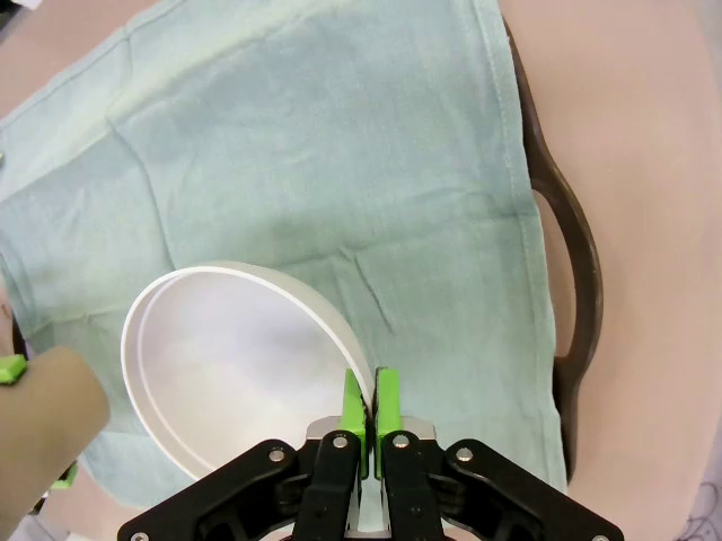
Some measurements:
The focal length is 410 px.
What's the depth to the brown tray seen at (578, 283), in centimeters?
~16 centimeters
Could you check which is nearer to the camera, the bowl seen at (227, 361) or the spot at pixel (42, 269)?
the bowl seen at (227, 361)
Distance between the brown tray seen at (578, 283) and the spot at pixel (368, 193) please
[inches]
~4 inches
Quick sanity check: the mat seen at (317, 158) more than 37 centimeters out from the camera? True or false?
false
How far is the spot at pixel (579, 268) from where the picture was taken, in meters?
~0.16 meters
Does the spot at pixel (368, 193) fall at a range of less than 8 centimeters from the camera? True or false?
false
